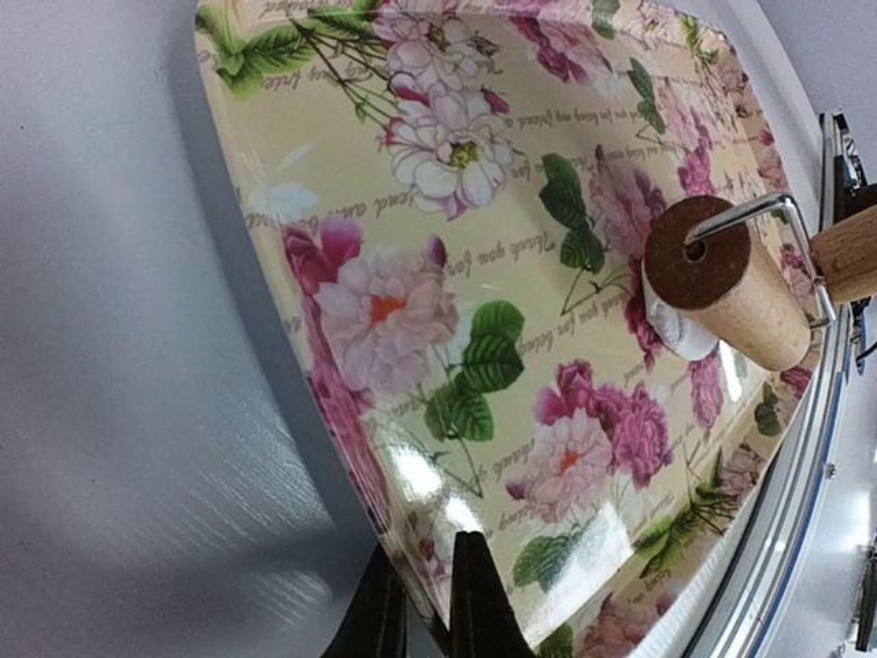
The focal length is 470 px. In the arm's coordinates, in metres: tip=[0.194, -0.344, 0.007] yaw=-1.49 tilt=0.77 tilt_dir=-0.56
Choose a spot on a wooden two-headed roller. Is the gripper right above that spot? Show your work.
Wooden two-headed roller: pixel (722, 280)
Going straight down, the gripper lands at: (428, 556)
Error right in the picture ≈ 0.062 m
Error up in the picture ≈ 0.061 m
Picture right, in the arm's axes = (cos(yaw), sin(yaw)) = (cos(-1.49), sin(-1.49)) = (0.081, -0.997)
Picture up, in the arm's axes = (-sin(yaw), cos(yaw)) = (0.997, 0.081)
Move = error right × picture right + error up × picture up = 0.062 × (0.081, -0.997) + 0.061 × (0.997, 0.081) = (0.066, -0.057) m
Goal = tip + move = (0.194, -0.344) + (0.066, -0.057) = (0.260, -0.401) m
Length of the move = √(0.066² + (-0.057)²) = 0.087 m
Lined up (within 0.02 m)? 0.087 ≥ 0.02, so no
